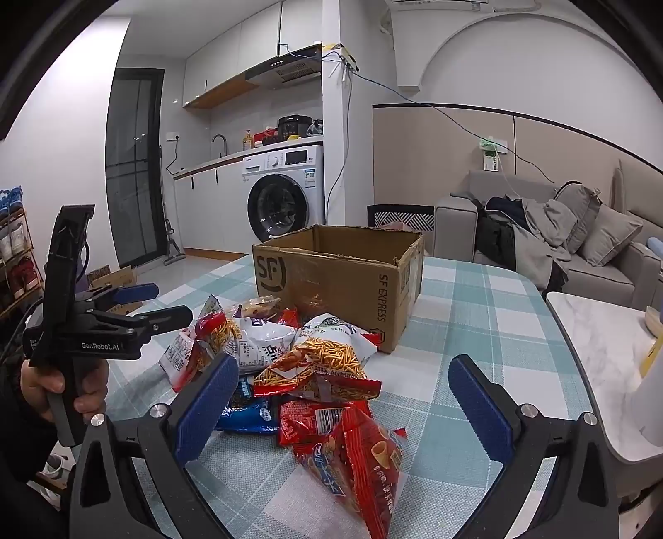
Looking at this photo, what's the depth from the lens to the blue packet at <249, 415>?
0.20 meters
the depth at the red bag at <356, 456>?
0.12 meters
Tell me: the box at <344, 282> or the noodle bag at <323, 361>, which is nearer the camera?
The noodle bag
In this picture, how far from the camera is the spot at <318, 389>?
0.19 meters
